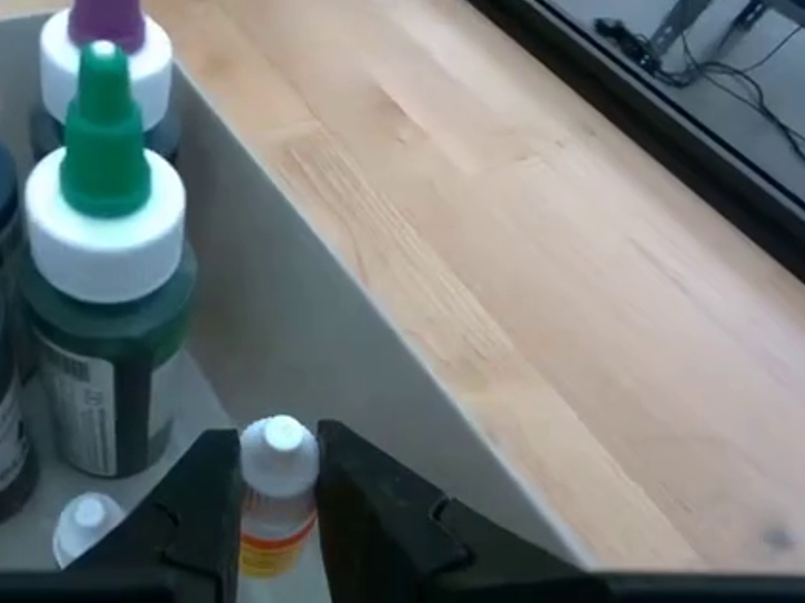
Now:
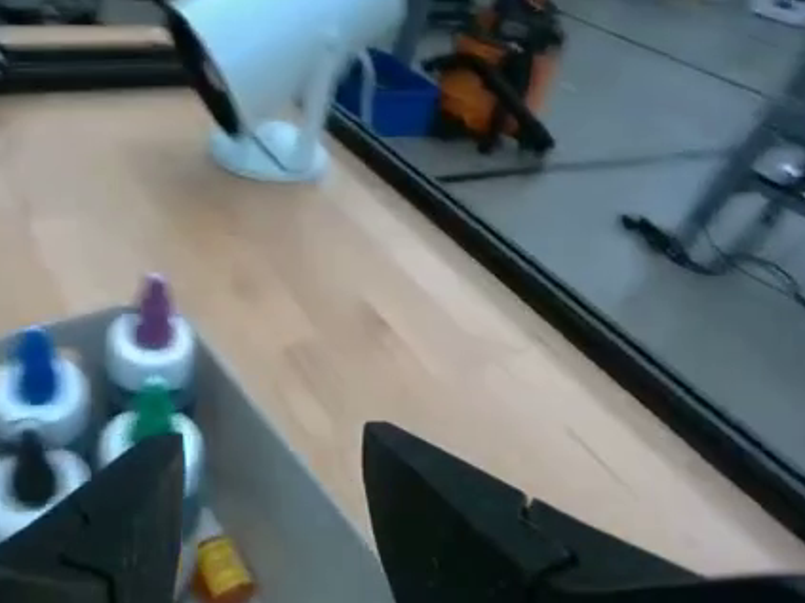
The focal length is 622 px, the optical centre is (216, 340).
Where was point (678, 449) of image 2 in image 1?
[754, 256]
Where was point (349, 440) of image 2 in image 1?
[369, 260]
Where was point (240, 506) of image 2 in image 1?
[246, 356]
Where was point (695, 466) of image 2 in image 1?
[773, 276]
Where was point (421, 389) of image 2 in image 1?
[453, 192]
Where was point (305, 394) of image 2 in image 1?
[308, 204]
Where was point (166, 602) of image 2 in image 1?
on the gripper
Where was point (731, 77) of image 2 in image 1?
out of view
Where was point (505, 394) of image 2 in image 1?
[553, 197]
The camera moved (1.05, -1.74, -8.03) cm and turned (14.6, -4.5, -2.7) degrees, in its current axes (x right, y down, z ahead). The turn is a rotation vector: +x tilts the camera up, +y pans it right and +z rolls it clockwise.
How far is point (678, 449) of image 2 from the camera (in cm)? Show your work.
Same point in image 1: (754, 256)
Lens distortion: small
Without the rotation = (754, 256) rotated by (-14.6, 4.5, 2.7) degrees = (848, 444)
Shift in x = 848 - 678 = 170 px
Pixels from centre = 848 - 216 = 632 px
Depth = (focal length · move right - pixels from centre · move ahead) / shift = (622 · 1.05 - 632 · (-8.03)) / 170 = (653.1 - (-5074.96)) / 170 = 5728.06 / 170 = 33.7 cm
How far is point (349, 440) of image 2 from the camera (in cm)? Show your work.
Same point in image 1: (369, 260)
Lens distortion: small
Without the rotation = (369, 260) rotated by (-14.6, 4.5, 2.7) degrees = (422, 428)
Shift in x = 422 - 349 = 73 px
Pixels from centre = 422 - 216 = 206 px
Depth = (focal length · move right - pixels from centre · move ahead) / shift = (622 · 1.05 - 206 · (-8.03)) / 73 = (653.1 - (-1654.18)) / 73 = 2307.28 / 73 = 31.6 cm
